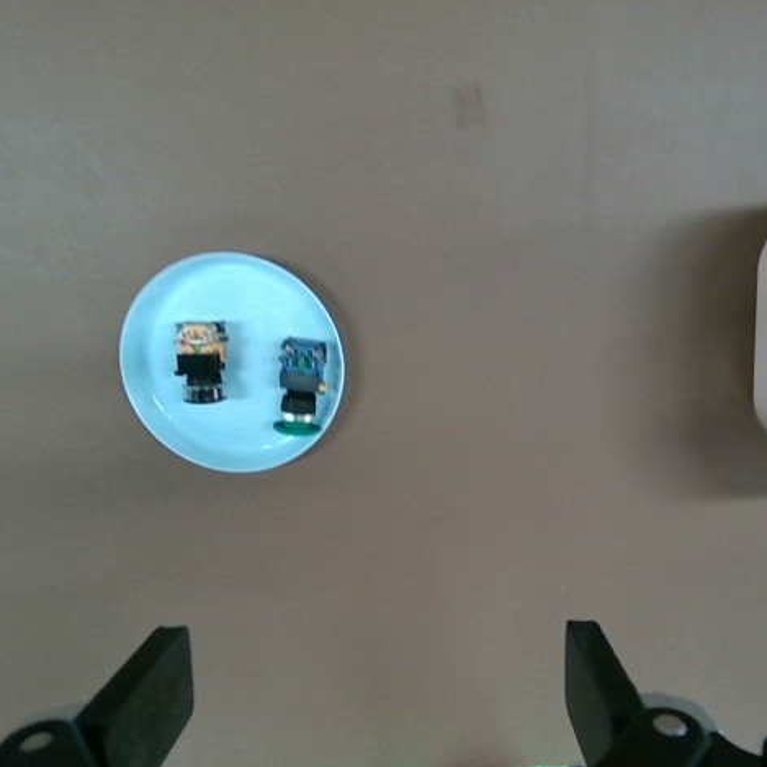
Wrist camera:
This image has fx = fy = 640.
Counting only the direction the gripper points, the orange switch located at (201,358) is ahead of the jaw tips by 35.4 centimeters.
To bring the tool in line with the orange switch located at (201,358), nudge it left.
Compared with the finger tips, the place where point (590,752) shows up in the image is lower.
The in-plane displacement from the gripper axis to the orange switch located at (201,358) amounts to 16.8 centimeters to the left and 6.2 centimeters up.
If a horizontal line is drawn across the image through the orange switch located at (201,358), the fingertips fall below it.
